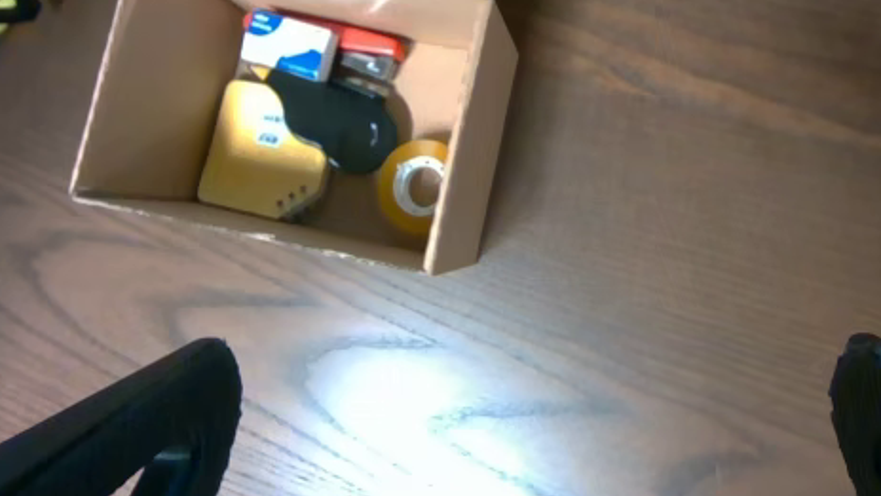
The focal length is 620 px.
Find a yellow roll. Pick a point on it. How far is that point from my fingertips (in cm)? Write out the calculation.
Where the fingertips would meet: pixel (526, 387), depth ≈ 9.5 cm
Yellow roll: pixel (422, 154), depth ≈ 36.7 cm
Ahead = object depth − fingertip depth = 36.7 − 9.5 = 27.2 cm
Right of the fingertips ≈ -6.2 cm
Down from the fingertips ≈ -3.8 cm
Distance = √(ahead² + right² + down²) = √(27.2² + (-6.2)² + (-3.8)²) = 28.2 cm
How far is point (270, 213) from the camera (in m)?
0.376
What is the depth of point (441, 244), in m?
0.285
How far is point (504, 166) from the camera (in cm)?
38.0
